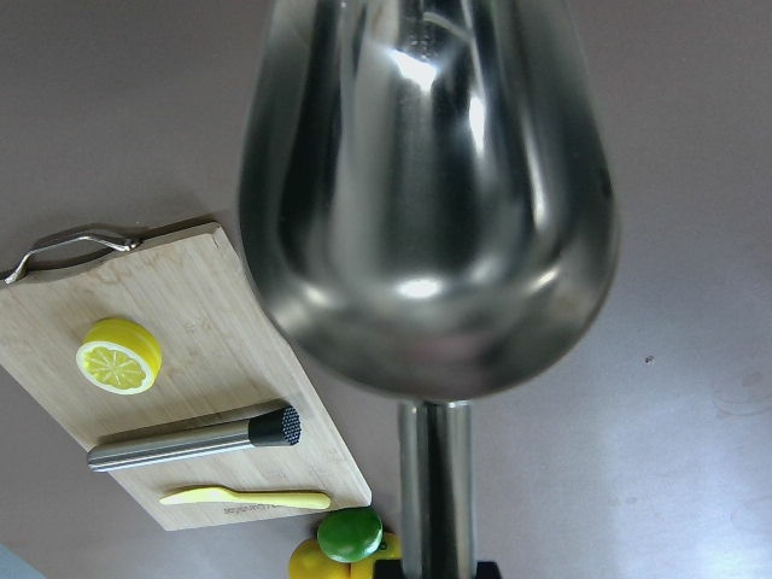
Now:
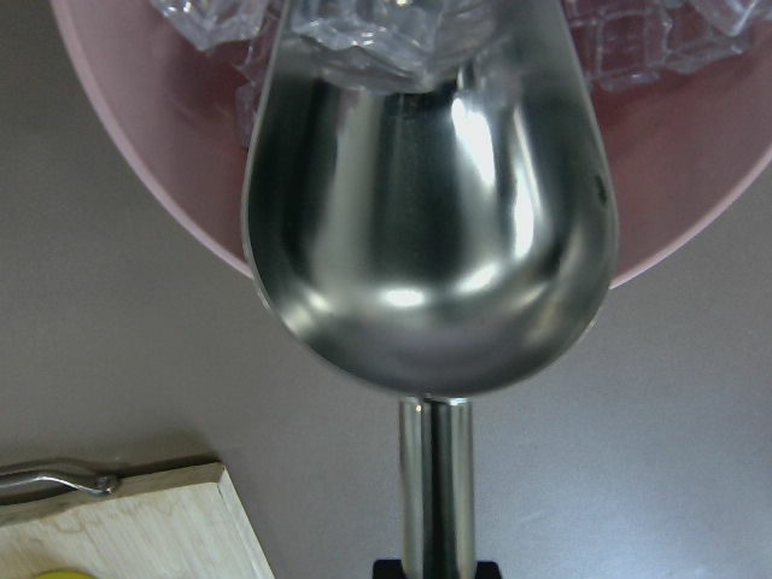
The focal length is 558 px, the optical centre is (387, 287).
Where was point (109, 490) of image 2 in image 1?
[133, 246]
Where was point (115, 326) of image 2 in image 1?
[109, 97]
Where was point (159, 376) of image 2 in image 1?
[153, 144]
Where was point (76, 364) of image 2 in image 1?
[88, 136]
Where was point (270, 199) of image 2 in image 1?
moved
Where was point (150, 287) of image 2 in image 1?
[127, 58]
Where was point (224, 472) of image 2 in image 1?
[219, 228]
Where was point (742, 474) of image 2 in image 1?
[695, 221]
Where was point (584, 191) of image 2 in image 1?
moved
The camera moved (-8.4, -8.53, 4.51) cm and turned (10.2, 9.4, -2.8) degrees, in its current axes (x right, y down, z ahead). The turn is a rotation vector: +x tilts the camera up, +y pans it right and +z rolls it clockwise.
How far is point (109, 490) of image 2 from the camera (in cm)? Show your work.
Same point in image 1: (133, 246)
Lens distortion: small
Without the rotation = (133, 246) rotated by (-10.2, -9.4, 2.8) degrees = (12, 331)
Disparity in y = 331 − 490 = -159 px
Pixels from centre = 331 − 287 = 44 px
Depth = (focal length × move down − pixels from centre × move ahead) ÷ disparity = (558 × (-8.53) − 44 × 4.51) ÷ (-159) = (-4759.74 − 198.44) ÷ (-159) = -4958.18 ÷ (-159) = 31.2 cm
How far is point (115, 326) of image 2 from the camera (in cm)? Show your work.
Same point in image 1: (109, 97)
Lens distortion: small
Without the rotation = (109, 97) rotated by (-10.2, -9.4, 2.8) degrees = (9, 174)
Disparity in y = 174 − 326 = -152 px
Pixels from centre = 174 − 287 = -113 px
Depth = (focal length × move down − pixels from centre × move ahead) ÷ disparity = (558 × (-8.53) − (-113) × 4.51) ÷ (-152) = (-4759.74 − (-509.63)) ÷ (-152) = -4250.11 ÷ (-152) = 28.0 cm
